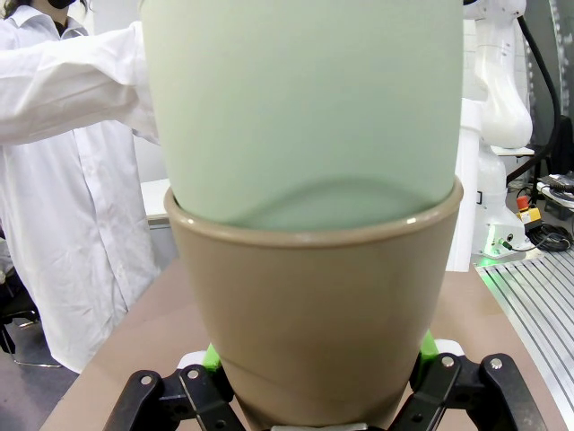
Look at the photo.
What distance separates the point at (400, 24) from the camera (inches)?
Close to 1.7 inches.

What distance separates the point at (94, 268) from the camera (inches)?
Close to 20.4 inches.

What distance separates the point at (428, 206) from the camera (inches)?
Close to 2.4 inches.

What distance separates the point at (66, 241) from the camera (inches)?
Close to 18.2 inches.

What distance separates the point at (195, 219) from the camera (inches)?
Close to 2.5 inches.

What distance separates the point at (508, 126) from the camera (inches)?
Close to 22.9 inches.

